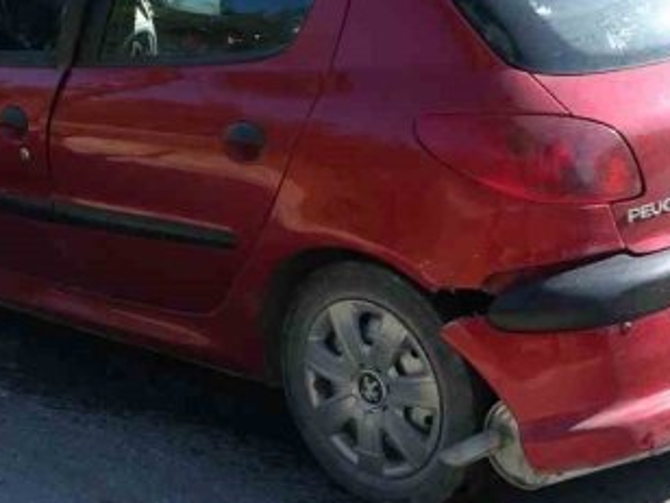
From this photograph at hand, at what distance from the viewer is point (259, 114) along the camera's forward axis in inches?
180

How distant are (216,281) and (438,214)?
0.81 metres

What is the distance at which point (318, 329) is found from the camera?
4.63 metres

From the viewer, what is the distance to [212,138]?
4692mm

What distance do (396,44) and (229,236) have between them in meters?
0.70

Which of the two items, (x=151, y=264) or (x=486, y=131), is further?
(x=151, y=264)

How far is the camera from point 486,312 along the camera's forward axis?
13.8 ft

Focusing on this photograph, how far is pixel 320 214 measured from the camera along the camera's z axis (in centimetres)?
445

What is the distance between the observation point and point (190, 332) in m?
4.97

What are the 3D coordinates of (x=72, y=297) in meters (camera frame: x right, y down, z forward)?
(-0.74, 0.13, 5.30)

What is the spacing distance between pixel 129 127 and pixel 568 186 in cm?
131

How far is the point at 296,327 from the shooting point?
4.68 m

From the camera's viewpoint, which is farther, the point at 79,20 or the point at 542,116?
the point at 79,20

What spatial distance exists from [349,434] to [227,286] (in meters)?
0.49

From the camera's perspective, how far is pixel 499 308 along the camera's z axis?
4.17 meters

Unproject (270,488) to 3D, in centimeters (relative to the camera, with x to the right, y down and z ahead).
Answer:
(-16, 60, 482)

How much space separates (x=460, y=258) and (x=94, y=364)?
176 cm

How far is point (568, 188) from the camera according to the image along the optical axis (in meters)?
4.11

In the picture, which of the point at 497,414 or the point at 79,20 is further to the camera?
the point at 79,20

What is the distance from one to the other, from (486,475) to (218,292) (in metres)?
0.80

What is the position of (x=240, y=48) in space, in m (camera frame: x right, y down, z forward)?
(-0.23, -0.50, 4.70)
